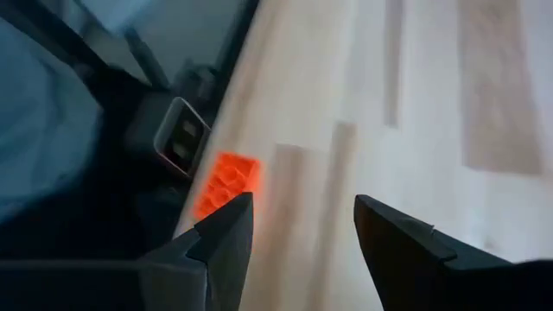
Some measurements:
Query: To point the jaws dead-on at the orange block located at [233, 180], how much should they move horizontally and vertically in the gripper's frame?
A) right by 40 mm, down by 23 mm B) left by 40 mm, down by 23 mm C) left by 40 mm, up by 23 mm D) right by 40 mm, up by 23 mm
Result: B
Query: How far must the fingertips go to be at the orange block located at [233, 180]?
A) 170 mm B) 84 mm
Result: B
